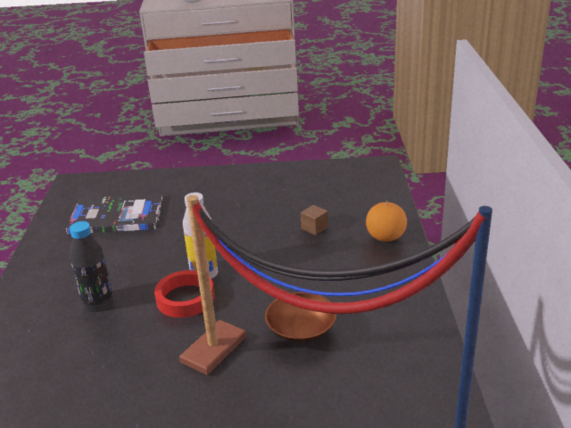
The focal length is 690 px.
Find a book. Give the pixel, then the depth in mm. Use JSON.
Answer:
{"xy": [118, 212], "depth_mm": 1392}

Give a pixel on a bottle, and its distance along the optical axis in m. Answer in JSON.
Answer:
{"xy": [89, 269], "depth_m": 1.100}

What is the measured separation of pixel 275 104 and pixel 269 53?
8.66 inches

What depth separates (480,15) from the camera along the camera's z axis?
241.5 cm

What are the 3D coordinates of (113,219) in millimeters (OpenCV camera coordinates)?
(-341, 12, 1369)

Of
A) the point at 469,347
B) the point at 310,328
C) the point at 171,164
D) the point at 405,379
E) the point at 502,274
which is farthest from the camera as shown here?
the point at 171,164

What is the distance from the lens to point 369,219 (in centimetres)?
125.3

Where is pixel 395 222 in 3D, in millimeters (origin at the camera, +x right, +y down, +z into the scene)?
(198, 15, 1236)

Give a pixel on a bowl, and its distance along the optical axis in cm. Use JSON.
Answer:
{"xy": [298, 320], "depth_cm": 109.3}

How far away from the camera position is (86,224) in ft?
3.579

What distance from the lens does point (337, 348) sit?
1.040 m

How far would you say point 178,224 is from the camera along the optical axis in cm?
136.7

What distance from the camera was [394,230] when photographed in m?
1.239

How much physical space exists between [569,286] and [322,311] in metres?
0.341

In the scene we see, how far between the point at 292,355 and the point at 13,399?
40.5 cm

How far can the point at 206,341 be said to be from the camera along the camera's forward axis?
1.045m

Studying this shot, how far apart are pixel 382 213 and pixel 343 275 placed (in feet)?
1.463

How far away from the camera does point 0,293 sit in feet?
3.943

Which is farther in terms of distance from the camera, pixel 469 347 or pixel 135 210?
pixel 135 210

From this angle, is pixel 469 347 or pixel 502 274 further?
pixel 502 274
